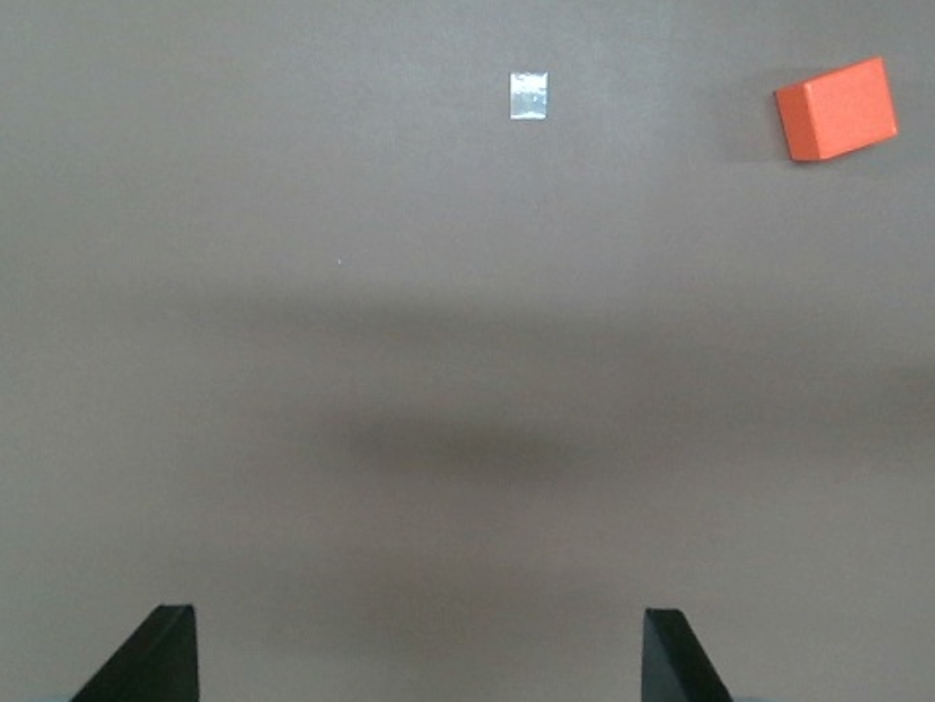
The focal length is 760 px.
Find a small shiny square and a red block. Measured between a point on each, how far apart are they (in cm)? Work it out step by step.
Small shiny square: at (531, 87), depth: about 50.3 cm
Red block: at (836, 114), depth: about 46.0 cm
Gap in the image plane: about 18.6 cm
Depth gap = 50.3 - 46.0 = 4.3 cm
Distance = sqrt(gap in the image plane^2 + depth gap^2) = sqrt(18.6^2 + 4.3^2) = 19.1 cm
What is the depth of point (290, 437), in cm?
56.6
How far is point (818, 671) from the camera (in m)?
0.604
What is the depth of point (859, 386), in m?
0.547
